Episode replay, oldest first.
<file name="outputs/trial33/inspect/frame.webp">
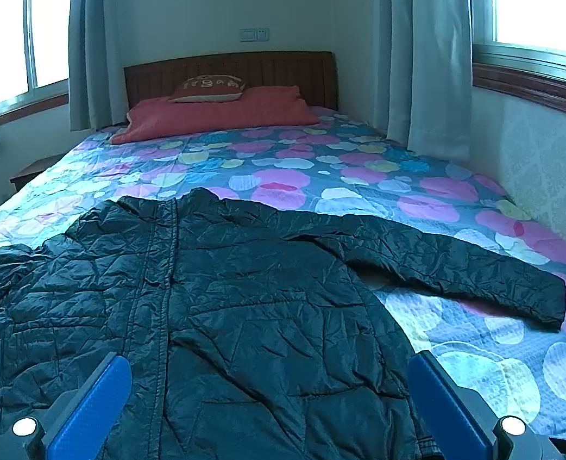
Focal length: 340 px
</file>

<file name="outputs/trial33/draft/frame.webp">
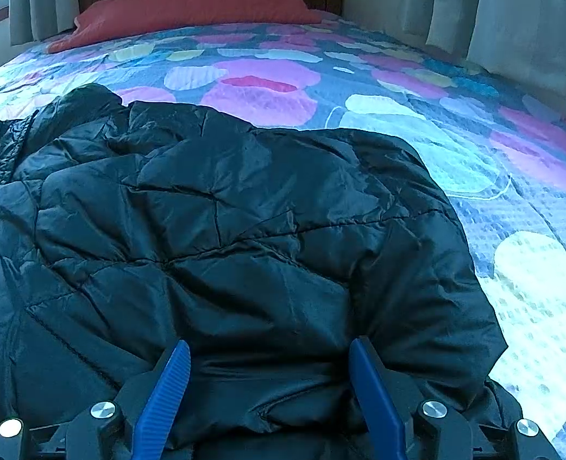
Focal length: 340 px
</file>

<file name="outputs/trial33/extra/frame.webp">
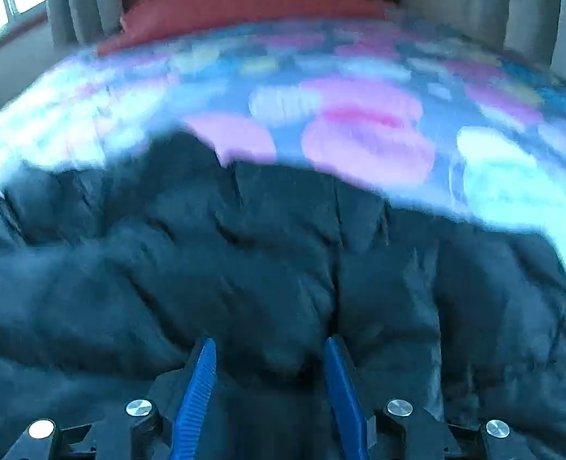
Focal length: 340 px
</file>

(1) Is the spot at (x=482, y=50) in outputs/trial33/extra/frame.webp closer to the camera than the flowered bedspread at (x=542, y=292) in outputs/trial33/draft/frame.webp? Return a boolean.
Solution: false
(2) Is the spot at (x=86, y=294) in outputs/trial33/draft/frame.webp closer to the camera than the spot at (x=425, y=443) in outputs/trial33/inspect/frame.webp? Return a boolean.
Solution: true
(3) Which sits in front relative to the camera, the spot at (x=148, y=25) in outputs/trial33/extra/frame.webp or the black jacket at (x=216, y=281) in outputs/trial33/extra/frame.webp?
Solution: the black jacket at (x=216, y=281) in outputs/trial33/extra/frame.webp
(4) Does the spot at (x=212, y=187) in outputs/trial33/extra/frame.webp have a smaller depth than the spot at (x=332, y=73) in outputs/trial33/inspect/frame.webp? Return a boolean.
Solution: true
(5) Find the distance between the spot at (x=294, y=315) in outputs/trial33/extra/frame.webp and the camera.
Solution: roughly 0.135 metres
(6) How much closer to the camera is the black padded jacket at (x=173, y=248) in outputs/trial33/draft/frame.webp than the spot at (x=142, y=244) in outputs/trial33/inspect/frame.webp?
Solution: 0.358 metres
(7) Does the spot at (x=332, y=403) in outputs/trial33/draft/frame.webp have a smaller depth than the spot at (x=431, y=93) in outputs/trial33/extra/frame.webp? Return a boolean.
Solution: true
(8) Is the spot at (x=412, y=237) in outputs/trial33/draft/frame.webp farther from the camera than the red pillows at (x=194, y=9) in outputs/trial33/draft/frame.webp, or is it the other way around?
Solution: the red pillows at (x=194, y=9) in outputs/trial33/draft/frame.webp
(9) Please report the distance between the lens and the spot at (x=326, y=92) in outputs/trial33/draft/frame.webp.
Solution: roughly 0.346 metres
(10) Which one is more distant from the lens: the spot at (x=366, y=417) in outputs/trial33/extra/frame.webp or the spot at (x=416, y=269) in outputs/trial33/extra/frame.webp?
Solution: the spot at (x=416, y=269) in outputs/trial33/extra/frame.webp
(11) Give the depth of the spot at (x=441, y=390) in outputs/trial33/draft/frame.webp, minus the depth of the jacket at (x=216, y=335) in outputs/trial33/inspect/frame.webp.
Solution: -0.229 metres
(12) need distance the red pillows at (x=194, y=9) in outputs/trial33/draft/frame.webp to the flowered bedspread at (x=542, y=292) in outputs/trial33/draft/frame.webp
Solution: roughly 1.179 metres
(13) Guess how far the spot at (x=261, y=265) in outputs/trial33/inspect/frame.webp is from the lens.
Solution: roughly 0.439 metres
